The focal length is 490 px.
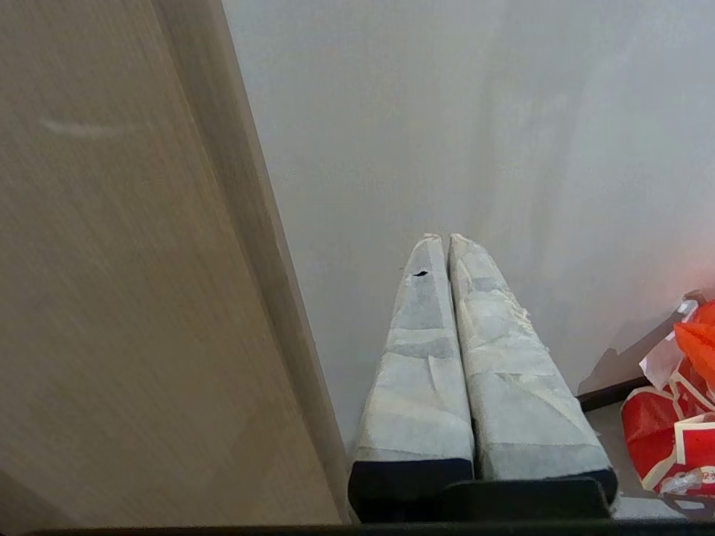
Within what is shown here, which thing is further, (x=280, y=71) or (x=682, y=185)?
(x=682, y=185)

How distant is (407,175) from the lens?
43.2cm

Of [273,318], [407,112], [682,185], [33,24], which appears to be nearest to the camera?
[33,24]

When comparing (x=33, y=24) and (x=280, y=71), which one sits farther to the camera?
(x=280, y=71)

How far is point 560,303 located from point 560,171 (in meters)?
0.209

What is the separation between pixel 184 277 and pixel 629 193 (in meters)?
0.468

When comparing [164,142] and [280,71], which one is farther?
[280,71]

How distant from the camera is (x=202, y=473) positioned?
0.366m

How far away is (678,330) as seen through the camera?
585mm

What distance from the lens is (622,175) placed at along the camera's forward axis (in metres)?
0.485

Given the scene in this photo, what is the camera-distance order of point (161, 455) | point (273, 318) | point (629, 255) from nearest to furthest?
1. point (273, 318)
2. point (161, 455)
3. point (629, 255)

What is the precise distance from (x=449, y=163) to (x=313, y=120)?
129 millimetres

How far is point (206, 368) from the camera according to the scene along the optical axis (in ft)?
0.965

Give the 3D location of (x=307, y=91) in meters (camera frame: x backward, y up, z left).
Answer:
(-0.366, 0.130, 0.036)

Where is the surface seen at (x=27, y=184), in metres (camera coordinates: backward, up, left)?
(-0.203, 0.032, 0.128)

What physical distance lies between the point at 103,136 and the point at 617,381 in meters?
0.844

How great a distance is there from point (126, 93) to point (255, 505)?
0.354 meters

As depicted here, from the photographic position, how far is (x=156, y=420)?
1.028ft

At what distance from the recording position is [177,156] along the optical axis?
8.20 inches

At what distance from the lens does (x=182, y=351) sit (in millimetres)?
280

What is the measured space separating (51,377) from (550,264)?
19.09 inches

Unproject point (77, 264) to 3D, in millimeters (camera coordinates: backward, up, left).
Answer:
(-230, 1, 125)

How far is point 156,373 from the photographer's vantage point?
0.287 metres
